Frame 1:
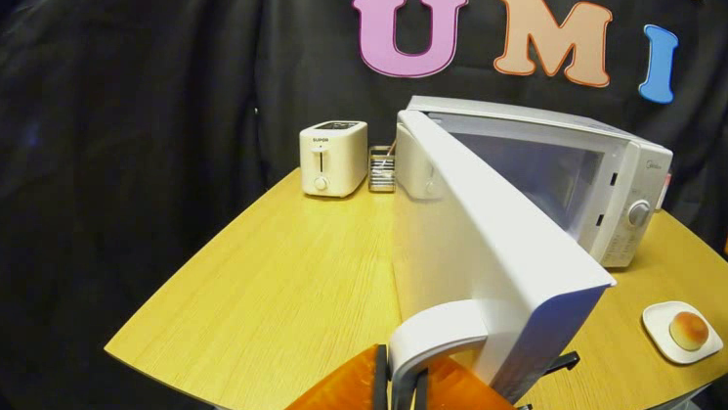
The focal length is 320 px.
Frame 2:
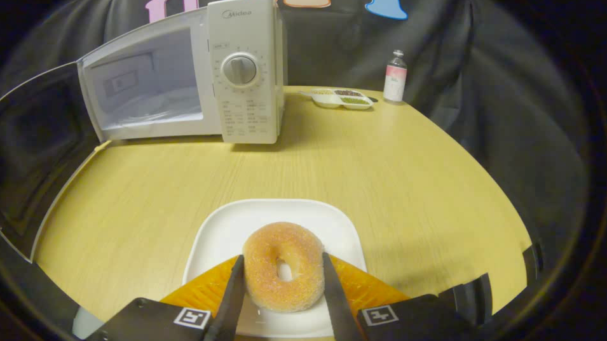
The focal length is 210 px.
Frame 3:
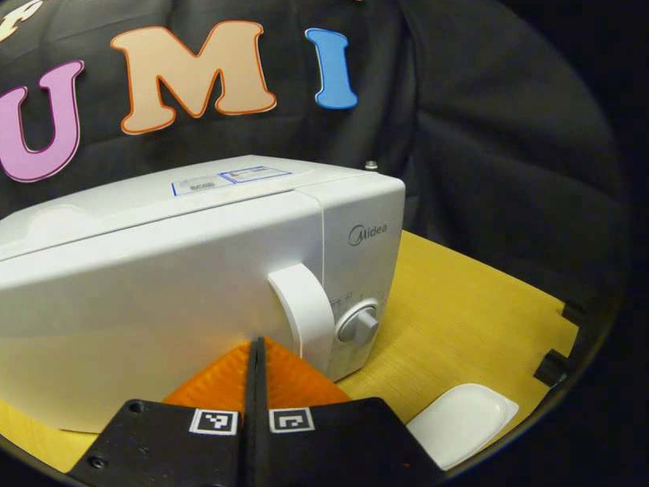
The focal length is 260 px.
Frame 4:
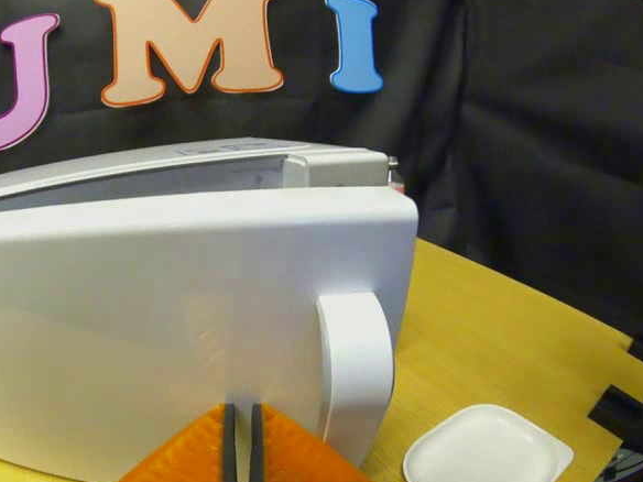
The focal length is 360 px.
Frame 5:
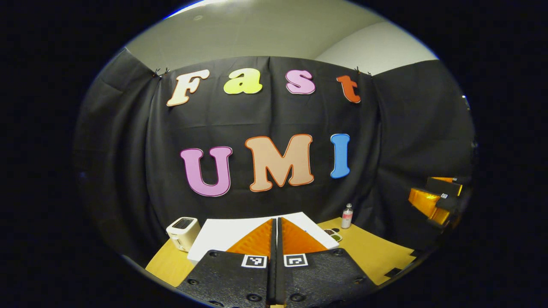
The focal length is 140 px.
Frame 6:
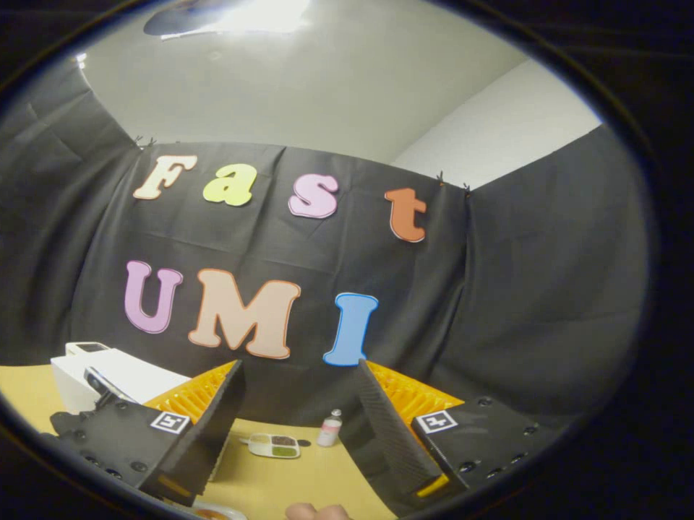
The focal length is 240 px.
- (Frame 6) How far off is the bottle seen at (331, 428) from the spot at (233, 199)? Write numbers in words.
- Ninety-nine centimetres.
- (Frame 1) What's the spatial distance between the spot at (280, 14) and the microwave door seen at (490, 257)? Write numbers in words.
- Eighty-nine centimetres.
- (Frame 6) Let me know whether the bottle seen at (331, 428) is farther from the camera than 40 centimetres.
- Yes.
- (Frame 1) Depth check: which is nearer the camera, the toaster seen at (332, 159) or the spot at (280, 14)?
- The toaster seen at (332, 159).
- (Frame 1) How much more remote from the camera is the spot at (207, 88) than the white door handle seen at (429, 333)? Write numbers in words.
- Fifty-two centimetres.
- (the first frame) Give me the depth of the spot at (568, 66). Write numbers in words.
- Fifty-eight centimetres.
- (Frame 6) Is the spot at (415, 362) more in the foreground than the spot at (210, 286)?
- No.
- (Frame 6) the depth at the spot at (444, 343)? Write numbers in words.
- Eighty-five centimetres.
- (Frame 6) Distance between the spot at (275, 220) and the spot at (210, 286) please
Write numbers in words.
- Thirty-six centimetres.
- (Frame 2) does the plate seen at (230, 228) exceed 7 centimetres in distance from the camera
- Yes.
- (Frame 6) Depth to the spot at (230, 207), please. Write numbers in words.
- Seventy-six centimetres.
